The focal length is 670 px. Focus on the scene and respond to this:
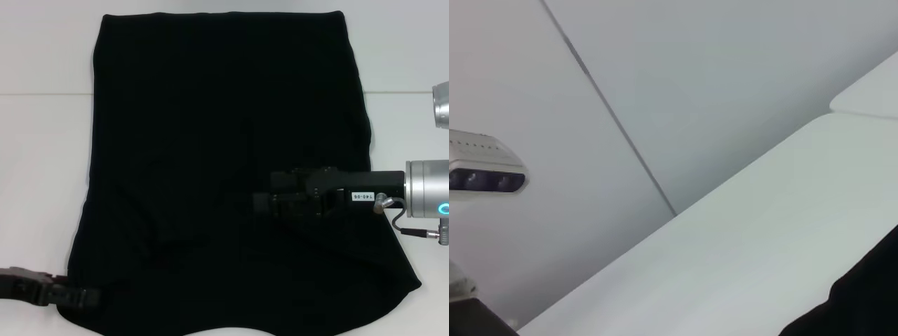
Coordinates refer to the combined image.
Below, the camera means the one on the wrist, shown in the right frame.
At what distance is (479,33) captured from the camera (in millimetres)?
698

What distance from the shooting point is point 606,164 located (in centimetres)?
78.1

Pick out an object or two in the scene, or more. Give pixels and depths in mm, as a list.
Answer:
- table (816,221): 574 mm

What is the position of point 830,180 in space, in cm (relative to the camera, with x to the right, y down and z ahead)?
(14.8, 1.2, 62.7)

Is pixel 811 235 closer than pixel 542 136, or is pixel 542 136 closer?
pixel 811 235

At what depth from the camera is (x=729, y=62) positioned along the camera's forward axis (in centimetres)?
79.4

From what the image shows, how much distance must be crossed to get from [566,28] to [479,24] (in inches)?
3.45

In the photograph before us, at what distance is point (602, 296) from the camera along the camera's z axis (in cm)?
67.0

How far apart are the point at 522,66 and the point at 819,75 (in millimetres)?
359

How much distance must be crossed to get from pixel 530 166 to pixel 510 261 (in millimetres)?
112

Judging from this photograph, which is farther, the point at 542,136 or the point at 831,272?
the point at 542,136

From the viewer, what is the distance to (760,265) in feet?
1.836

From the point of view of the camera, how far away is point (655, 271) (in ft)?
2.156

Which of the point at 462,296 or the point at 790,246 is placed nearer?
the point at 462,296

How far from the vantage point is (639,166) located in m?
0.795

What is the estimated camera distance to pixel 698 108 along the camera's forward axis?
798 mm

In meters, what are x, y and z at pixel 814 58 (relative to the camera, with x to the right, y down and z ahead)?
(0.175, -0.137, 0.825)

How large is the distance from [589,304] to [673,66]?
28.5cm
